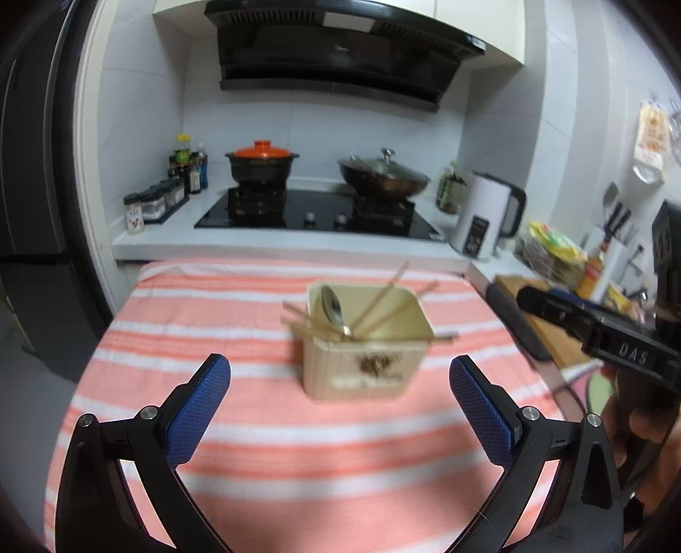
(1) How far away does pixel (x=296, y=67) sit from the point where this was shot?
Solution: 70.2 centimetres.
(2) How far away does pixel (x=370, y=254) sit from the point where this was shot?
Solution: 63.7 centimetres.
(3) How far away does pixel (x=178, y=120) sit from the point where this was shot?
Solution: 78.1 centimetres.
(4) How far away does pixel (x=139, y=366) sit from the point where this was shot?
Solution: 32.6 centimetres.
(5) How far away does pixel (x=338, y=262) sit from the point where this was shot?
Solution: 63.5 centimetres.
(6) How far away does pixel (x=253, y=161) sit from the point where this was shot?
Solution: 69.7 centimetres.
